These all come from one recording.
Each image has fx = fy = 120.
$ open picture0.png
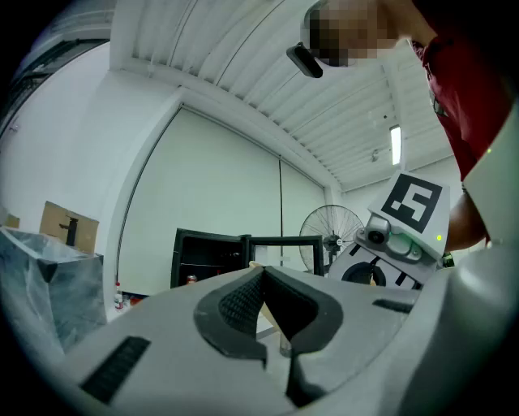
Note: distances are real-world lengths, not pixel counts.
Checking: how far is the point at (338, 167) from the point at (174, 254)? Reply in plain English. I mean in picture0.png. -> Looks like 3.34m.
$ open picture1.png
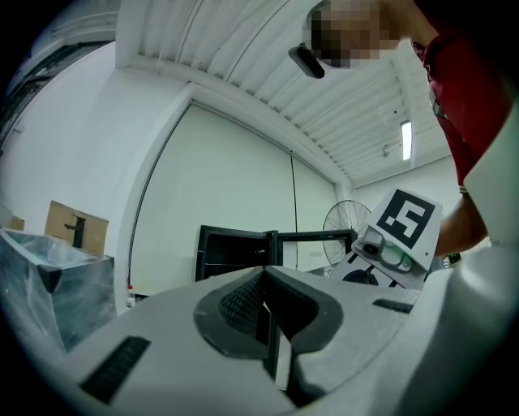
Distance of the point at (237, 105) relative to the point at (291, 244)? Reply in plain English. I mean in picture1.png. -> Approximately 1.72m.
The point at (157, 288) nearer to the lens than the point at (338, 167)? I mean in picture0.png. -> Yes
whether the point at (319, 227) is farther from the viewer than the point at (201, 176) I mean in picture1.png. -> Yes
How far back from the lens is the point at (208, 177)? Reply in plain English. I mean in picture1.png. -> Roughly 1.14m.
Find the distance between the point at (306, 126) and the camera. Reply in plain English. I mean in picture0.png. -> 1.80m, roughly.
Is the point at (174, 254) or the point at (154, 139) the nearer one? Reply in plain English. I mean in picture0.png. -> The nearer one is the point at (174, 254).
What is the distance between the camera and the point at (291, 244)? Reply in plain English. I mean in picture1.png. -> The depth is 0.61m.
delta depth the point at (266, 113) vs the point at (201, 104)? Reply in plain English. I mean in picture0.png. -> I'd say 0.45m.
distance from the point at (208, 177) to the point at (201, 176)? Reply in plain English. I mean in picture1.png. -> I'd say 0.07m.
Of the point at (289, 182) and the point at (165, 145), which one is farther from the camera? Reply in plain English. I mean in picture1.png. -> The point at (289, 182) is further away.
